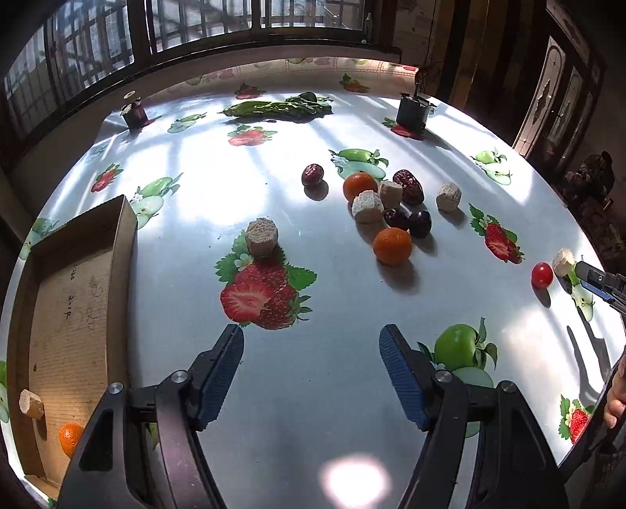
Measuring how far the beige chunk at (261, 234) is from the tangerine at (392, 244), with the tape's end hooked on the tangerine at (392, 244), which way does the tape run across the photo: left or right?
Left.
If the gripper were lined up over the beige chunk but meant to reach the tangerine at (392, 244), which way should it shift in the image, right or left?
Right.
